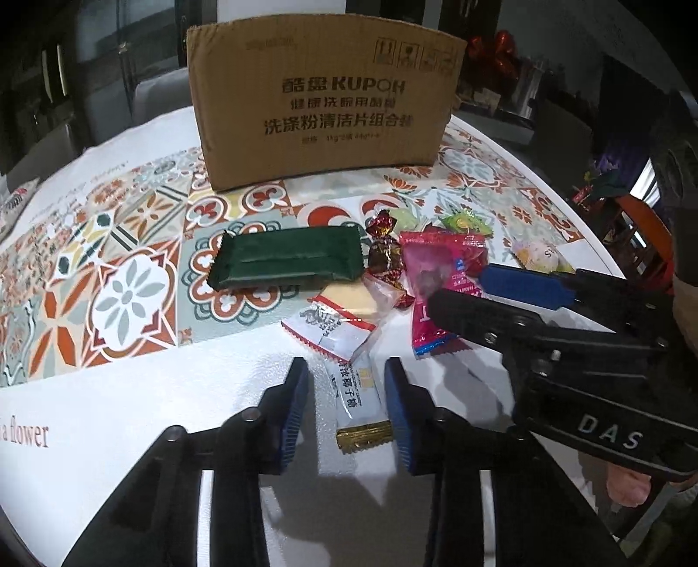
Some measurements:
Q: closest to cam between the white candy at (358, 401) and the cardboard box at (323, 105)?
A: the white candy
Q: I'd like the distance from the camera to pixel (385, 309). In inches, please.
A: roughly 5.8 in
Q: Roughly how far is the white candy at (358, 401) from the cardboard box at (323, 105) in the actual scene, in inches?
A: roughly 8.2 in
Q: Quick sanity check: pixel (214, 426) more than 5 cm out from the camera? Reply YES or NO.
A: YES
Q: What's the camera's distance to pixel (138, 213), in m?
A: roughly 0.195 m
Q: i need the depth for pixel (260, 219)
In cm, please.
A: roughly 19.2 cm
